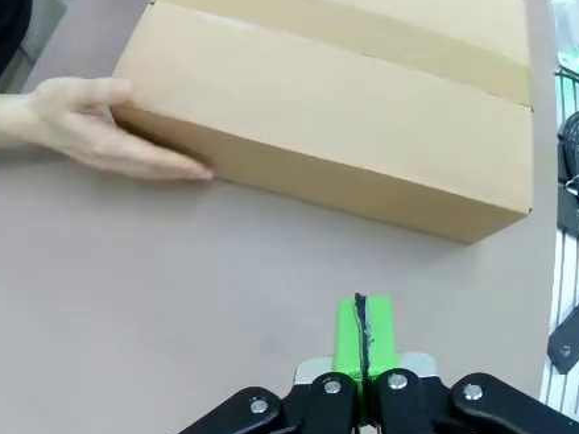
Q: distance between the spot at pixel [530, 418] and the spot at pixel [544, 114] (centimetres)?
~53.5 centimetres
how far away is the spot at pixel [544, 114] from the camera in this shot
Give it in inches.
~20.5 inches
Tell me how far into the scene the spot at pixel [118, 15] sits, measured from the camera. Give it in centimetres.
~47.7 centimetres
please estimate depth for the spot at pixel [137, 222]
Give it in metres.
~0.420 metres
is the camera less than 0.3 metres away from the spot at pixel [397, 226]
no
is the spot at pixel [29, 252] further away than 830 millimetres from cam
no
